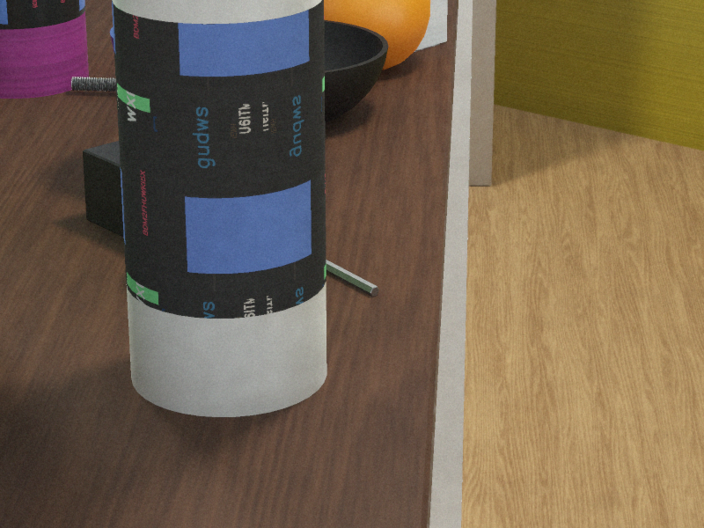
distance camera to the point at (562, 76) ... 394.8cm.
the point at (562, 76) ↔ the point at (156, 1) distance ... 334.1cm.
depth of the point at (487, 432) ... 268.2cm.
